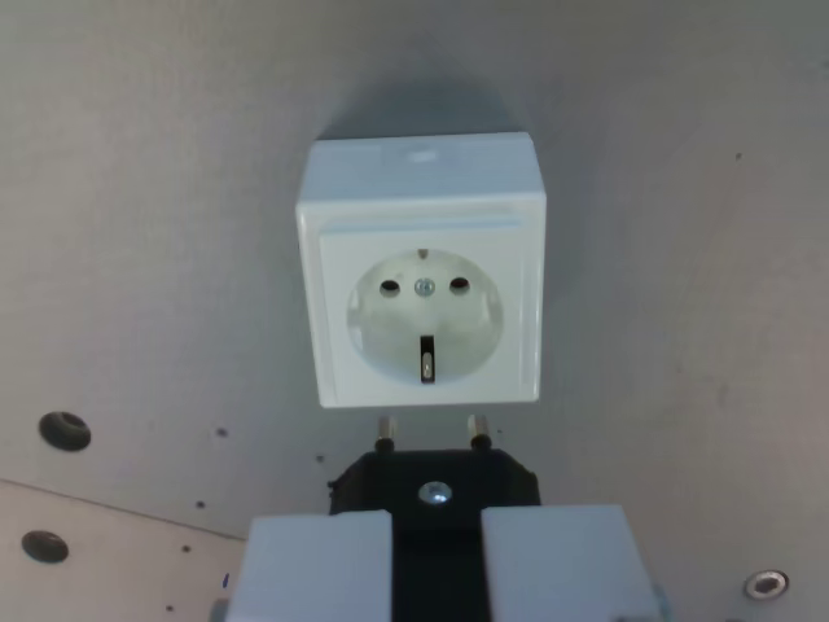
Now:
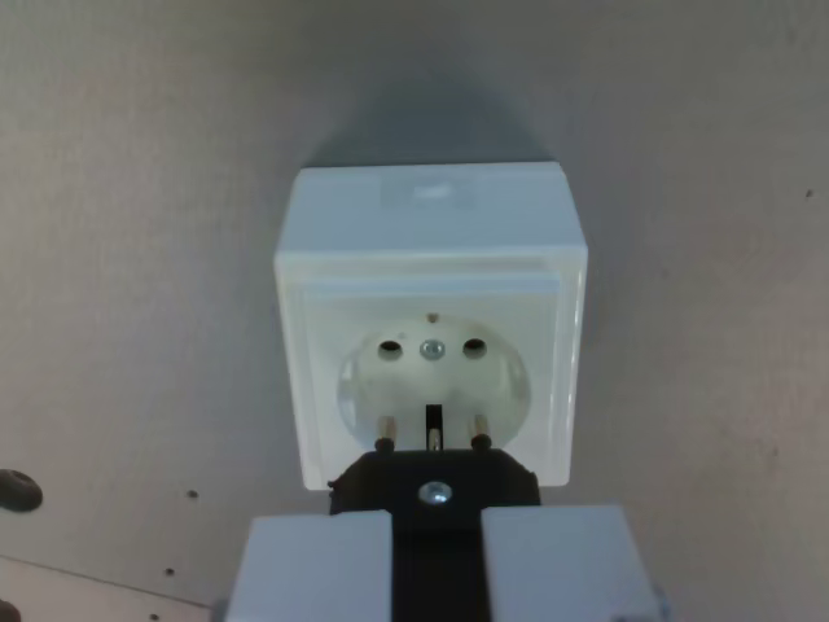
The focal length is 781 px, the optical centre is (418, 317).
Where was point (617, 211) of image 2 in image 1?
[580, 175]
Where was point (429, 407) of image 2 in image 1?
[423, 337]
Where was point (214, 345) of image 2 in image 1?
[240, 297]
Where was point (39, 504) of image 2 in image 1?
[87, 444]
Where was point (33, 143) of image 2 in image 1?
[90, 122]
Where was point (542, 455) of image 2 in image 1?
[513, 370]
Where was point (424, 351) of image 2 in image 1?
[417, 289]
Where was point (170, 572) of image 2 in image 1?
[201, 504]
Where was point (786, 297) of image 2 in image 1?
[727, 247]
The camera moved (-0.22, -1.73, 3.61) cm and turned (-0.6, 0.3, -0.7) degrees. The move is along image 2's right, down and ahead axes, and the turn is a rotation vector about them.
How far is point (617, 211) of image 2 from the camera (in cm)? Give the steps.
Match in image 1: (580, 175)
Lens distortion: small
Corrected for the turn = (580, 175) rotated by (0.6, -0.3, 0.7) degrees = (578, 169)
Shift in y = 169 - 211 = -42 px
Pixels from centre = 169 - 317 = -148 px
Depth = (focal length * move down - pixels from centre * move ahead) / shift = (781 * (-1.73) - (-148) * 3.61) / (-42) = (-1351.13 - (-534.28)) / (-42) = -816.85 / (-42) = 19.4 cm
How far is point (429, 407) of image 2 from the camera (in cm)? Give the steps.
Match in image 1: (423, 337)
Lens distortion: small
Corrected for the turn = (423, 337) rotated by (0.6, -0.3, 0.7) degrees = (419, 329)
Shift in y = 329 - 407 = -78 px
Pixels from centre = 329 - 317 = 12 px
Depth = (focal length * move down - pixels from centre * move ahead) / shift = (781 * (-1.73) - 12 * 3.61) / (-78) = (-1351.13 - 43.32) / (-78) = -1394.45 / (-78) = 17.9 cm
